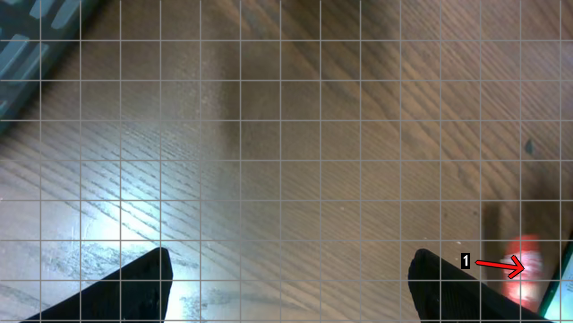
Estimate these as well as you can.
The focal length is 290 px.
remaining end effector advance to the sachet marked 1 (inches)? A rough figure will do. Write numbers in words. Seven inches.
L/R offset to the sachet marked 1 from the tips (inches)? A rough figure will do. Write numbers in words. Eleven inches right.
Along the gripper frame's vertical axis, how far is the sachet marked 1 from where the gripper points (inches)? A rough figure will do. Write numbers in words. Seven inches down.
